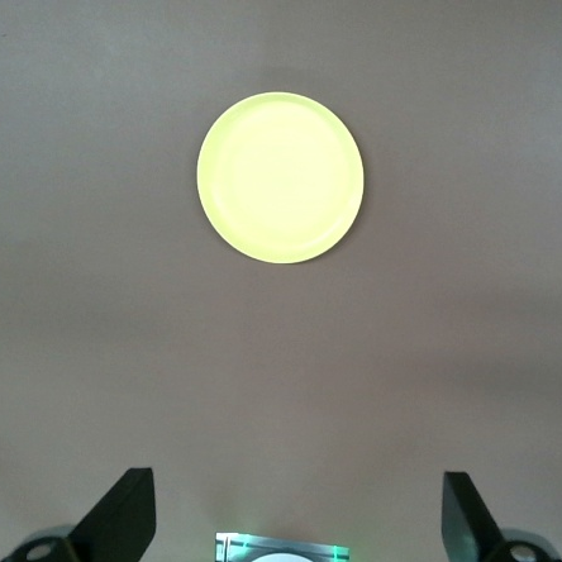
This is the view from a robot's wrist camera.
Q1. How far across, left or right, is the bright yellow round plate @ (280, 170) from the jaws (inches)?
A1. About 2 in left, I think.

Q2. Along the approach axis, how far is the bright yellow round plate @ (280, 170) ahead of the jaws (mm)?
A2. Estimated 412 mm.

